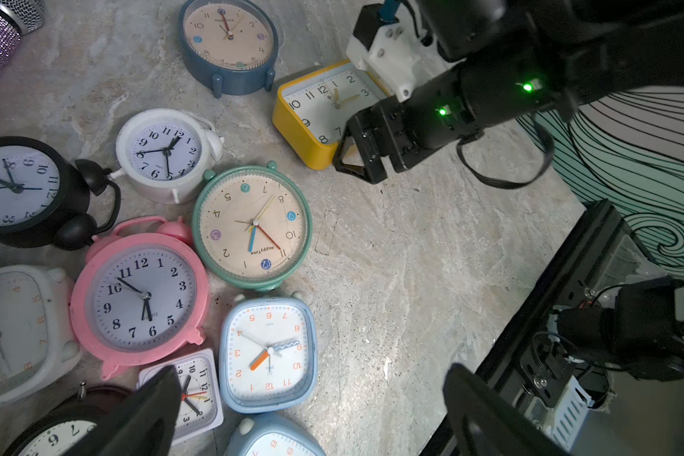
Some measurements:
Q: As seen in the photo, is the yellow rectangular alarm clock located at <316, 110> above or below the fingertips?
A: Above.
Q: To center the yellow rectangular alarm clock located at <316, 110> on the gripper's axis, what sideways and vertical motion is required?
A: Right by 0.004 metres, then up by 0.045 metres.
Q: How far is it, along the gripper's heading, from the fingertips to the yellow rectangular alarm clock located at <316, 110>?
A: ~0.287 metres.
